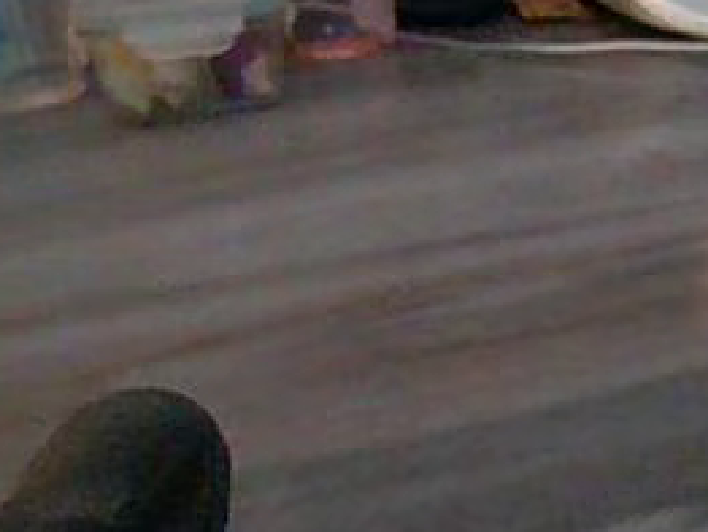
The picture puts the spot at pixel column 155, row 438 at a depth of 9.3 centimeters.
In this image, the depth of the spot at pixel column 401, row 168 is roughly 47.4 centimeters.
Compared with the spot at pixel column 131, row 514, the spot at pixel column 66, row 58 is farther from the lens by 55.2 centimeters.
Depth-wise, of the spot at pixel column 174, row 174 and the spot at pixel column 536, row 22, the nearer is the spot at pixel column 174, row 174.
